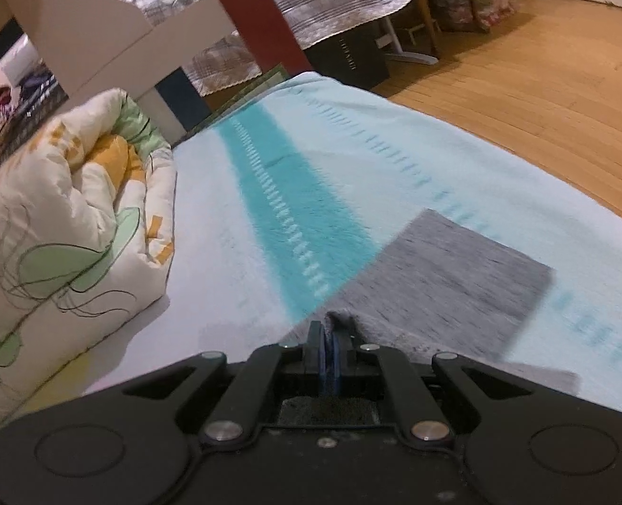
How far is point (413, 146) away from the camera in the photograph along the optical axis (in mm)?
436

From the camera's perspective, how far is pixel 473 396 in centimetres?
6.4

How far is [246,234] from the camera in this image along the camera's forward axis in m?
0.48

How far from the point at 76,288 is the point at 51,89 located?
1072 millimetres

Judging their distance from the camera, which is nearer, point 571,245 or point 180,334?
point 571,245

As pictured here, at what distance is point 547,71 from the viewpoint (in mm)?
1000

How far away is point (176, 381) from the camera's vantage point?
3.04 inches

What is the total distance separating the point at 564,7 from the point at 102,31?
91.35 inches

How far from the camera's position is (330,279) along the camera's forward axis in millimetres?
362

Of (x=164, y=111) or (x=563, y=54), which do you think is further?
(x=563, y=54)

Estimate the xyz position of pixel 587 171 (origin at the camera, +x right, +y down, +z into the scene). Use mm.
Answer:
(724, -214, 694)

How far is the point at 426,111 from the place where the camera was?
1163 millimetres

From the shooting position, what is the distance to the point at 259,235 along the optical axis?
46.6cm

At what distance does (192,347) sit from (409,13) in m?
1.79

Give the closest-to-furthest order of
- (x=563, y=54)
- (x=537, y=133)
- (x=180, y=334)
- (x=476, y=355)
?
1. (x=476, y=355)
2. (x=180, y=334)
3. (x=537, y=133)
4. (x=563, y=54)

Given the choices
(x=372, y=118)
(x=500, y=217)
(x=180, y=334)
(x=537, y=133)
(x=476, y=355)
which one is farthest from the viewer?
(x=537, y=133)

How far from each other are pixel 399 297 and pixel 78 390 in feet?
1.67

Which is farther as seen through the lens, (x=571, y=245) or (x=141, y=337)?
(x=141, y=337)

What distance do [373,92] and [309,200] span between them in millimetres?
1179

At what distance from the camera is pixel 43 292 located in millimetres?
407

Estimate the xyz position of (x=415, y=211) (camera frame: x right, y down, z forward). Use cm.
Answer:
(11.2, -4.3, 36.1)

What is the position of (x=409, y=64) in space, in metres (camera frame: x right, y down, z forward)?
(0.462, -0.898, 1.457)

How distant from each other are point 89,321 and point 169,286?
0.463ft
